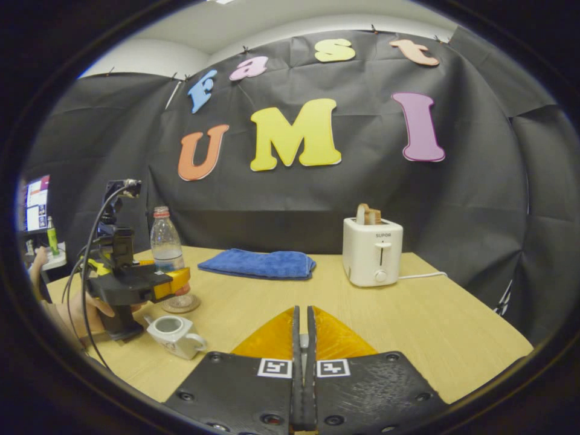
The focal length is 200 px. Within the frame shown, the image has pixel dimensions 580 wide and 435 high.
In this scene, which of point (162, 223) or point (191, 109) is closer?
point (162, 223)

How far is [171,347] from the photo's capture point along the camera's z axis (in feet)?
0.55

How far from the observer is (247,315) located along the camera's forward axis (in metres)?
0.34

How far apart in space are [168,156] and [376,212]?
1.17m

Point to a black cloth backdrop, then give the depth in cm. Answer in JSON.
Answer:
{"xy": [461, 199], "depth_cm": 52.1}

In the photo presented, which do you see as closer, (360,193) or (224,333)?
(224,333)

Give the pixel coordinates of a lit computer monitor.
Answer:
[37,204]

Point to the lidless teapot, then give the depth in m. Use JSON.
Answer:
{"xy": [176, 333], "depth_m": 0.177}

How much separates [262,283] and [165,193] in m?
0.92

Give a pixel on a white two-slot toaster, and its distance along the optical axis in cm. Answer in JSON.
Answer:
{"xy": [373, 251], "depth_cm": 41.1}

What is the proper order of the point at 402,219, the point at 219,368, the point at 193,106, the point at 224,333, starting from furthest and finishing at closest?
the point at 193,106
the point at 402,219
the point at 224,333
the point at 219,368

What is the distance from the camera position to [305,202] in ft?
2.38

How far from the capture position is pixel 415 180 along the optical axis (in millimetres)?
579

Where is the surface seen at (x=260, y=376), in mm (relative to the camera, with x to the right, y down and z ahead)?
(-13, 69, 53)

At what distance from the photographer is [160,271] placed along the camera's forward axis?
30.1 cm

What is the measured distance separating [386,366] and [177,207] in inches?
45.60

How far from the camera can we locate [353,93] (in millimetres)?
617

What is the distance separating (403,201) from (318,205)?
0.31m

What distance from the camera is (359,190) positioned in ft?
2.13

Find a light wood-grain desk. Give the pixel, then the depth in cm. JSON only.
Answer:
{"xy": [449, 326], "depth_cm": 20.6}

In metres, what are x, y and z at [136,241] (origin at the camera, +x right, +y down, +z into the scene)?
(-0.964, 0.139, 0.956)

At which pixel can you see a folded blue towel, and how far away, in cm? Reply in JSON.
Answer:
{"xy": [258, 264], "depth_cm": 59.2}

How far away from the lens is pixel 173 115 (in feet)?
3.29
